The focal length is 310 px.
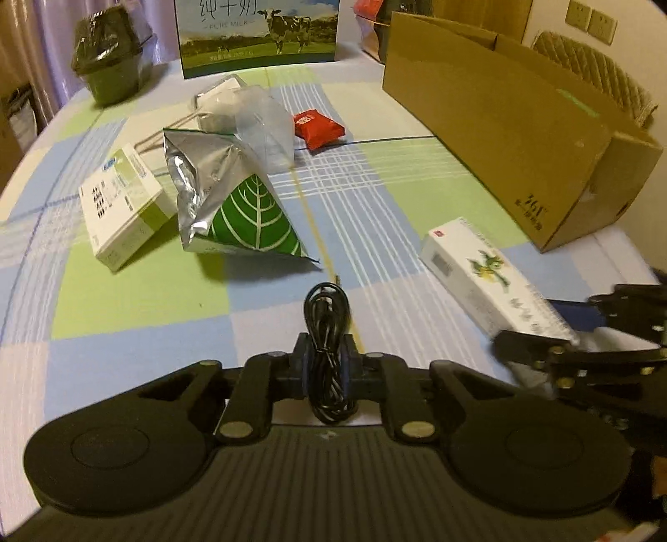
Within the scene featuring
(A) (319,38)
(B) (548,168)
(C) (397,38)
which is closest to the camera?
(B) (548,168)

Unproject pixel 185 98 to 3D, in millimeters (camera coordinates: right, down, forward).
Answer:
(-210, -246, 374)

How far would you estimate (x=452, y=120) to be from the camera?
0.296 metres

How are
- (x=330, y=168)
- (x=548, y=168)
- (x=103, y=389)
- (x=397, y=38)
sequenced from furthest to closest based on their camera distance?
(x=397, y=38) > (x=330, y=168) > (x=548, y=168) > (x=103, y=389)

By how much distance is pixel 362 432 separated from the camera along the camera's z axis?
0.060 meters

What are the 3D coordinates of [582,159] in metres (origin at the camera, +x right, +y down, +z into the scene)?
(0.188, -0.078, 0.162)

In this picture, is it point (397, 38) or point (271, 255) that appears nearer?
point (271, 255)

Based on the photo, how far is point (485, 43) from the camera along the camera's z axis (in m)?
0.365

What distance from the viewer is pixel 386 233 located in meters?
0.235

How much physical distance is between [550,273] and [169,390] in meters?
0.281

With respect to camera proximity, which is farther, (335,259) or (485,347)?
(335,259)

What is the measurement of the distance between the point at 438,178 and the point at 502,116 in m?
0.091

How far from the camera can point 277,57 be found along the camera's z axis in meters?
0.445

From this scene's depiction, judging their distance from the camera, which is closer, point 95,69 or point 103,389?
point 103,389

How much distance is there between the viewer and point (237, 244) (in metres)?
0.179

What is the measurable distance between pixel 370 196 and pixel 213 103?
19.1cm

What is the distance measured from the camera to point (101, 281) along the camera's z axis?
0.629 ft

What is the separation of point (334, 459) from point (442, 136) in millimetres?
354

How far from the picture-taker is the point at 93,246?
0.589 feet

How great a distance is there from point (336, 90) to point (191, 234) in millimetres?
334

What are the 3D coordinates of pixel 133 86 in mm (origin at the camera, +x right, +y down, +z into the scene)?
(-326, -298, 379)

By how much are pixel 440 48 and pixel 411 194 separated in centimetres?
18.1

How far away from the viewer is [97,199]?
205 mm
